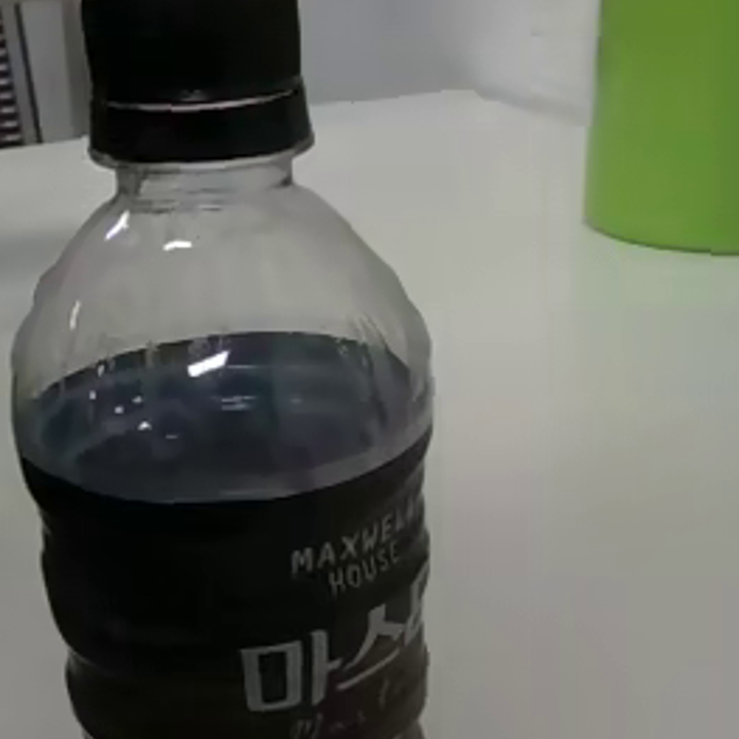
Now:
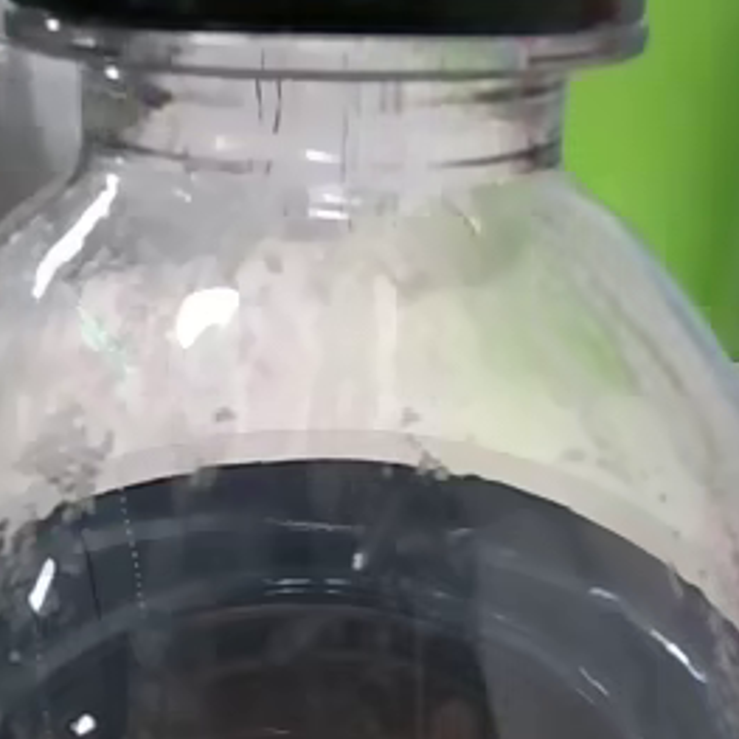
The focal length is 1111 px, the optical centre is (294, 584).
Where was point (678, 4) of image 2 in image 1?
out of view
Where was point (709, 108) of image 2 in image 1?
out of view
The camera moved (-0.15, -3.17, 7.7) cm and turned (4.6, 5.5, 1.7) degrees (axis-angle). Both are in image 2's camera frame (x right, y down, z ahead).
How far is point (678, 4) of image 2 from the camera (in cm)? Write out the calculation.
In image 1: out of view, so can't triangulate
Depth by eye: about 48.8 cm
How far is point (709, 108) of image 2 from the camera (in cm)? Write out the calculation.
In image 1: out of view, so can't triangulate
Depth by eye: about 51.1 cm
